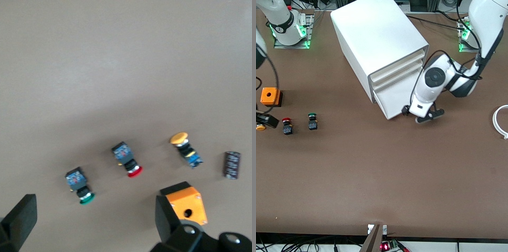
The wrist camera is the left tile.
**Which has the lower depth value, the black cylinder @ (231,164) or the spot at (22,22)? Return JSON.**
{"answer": "spot at (22,22)"}

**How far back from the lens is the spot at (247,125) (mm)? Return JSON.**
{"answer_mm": 508}

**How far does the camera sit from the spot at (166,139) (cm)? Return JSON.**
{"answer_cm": 48.4}

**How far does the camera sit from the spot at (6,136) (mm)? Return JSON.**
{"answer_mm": 429}

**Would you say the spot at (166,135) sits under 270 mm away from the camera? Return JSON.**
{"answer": false}

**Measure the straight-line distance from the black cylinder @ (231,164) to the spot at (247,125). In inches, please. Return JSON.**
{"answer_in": 4.1}

